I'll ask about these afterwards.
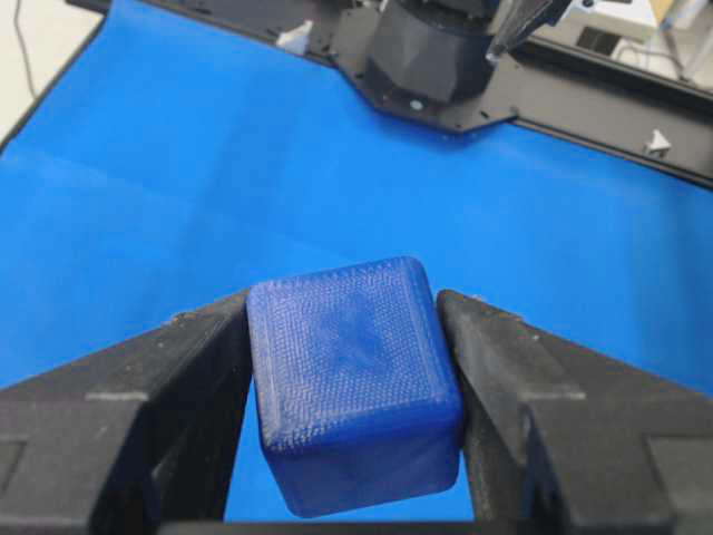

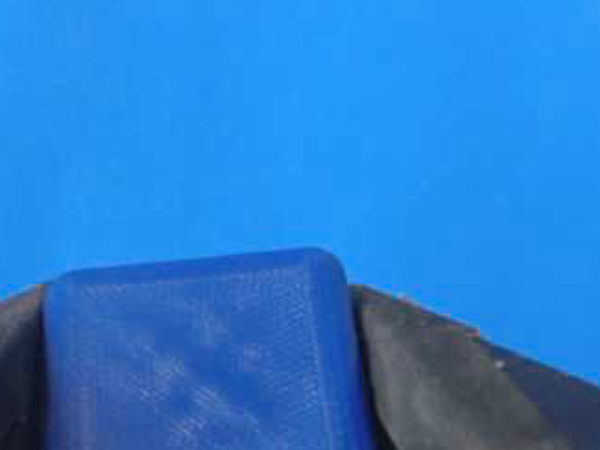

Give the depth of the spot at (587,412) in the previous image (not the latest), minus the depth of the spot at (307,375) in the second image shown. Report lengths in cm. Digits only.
-4.8

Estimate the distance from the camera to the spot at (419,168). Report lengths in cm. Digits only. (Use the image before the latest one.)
67.4

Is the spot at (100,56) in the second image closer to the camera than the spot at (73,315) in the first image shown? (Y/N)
Y

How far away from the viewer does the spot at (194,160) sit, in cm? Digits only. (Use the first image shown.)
60.2

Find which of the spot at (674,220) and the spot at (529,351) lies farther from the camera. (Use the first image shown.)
spot at (674,220)

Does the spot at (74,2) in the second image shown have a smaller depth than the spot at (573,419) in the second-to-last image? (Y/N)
N

